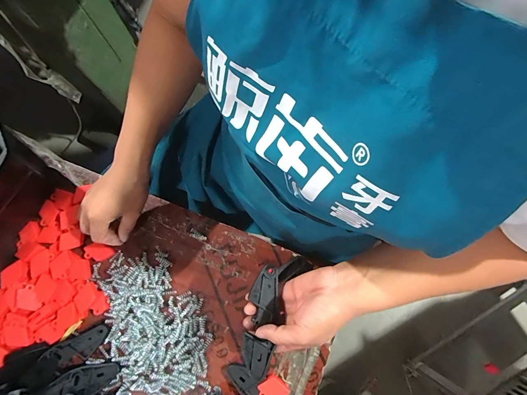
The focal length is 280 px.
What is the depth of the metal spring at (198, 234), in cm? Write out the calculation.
Edges: (189, 230), (206, 240)
Physical size ≈ 3.1 cm
Size in pixels = √((206 − 189)² + (240 − 230)²) = 20 px
Distance = focal length × physical size / size in pixels = 280 × 3.1 / 20 = 43.4 cm
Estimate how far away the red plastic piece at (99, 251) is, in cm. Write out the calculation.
Edges: (83, 247), (112, 256)
Physical size ≈ 4.7 cm
Size in pixels = √((112 − 83)² + (256 − 247)²) = 30 px
Distance = focal length × physical size / size in pixels = 280 × 4.7 / 30 = 43.9 cm
